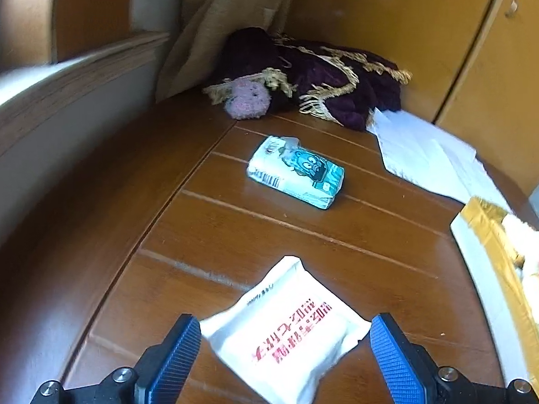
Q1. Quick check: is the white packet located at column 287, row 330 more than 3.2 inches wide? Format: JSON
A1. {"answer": false}

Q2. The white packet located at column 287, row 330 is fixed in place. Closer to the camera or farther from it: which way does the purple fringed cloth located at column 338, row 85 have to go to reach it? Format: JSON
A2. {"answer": "closer"}

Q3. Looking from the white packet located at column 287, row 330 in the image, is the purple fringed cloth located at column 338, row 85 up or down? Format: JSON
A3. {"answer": "up"}

